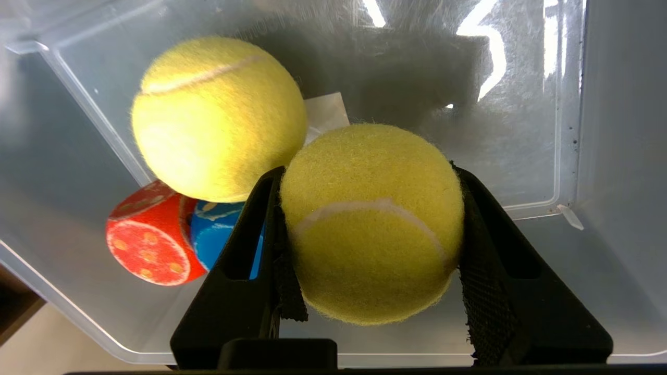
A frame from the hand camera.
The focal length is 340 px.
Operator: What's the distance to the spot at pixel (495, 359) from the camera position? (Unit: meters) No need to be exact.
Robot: 0.08 m.
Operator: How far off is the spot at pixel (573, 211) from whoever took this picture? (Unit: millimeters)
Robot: 163 mm.
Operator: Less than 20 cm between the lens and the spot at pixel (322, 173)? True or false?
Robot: True.
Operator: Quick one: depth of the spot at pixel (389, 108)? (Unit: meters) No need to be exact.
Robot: 0.16 m.
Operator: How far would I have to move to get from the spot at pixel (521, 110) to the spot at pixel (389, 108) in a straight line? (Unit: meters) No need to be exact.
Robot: 0.06 m.
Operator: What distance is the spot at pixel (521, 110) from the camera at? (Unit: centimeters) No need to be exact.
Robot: 14 cm.
